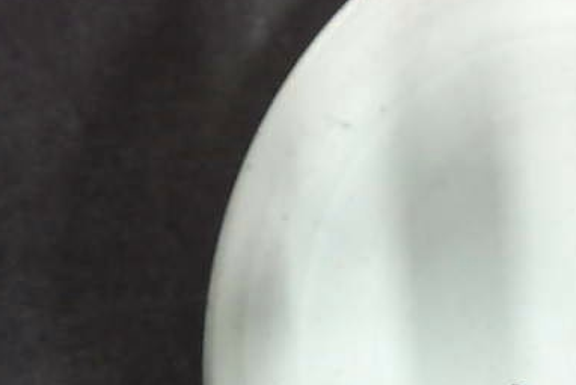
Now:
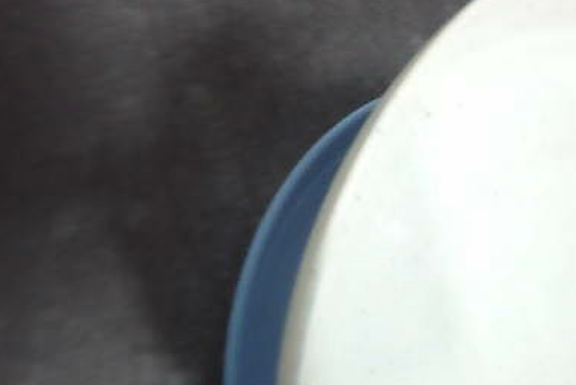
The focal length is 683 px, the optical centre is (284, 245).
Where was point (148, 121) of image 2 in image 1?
out of view
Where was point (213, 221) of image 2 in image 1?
out of view
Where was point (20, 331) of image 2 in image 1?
out of view
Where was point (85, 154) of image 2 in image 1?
out of view
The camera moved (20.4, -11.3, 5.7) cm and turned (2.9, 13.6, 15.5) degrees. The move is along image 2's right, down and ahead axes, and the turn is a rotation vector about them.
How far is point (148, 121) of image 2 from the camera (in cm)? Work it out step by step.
Same point in image 1: out of view, so can't triangulate
Depth by eye ≈ 21.4 cm
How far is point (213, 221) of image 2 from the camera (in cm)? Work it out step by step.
Same point in image 1: out of view, so can't triangulate
Depth by eye ≈ 21.9 cm
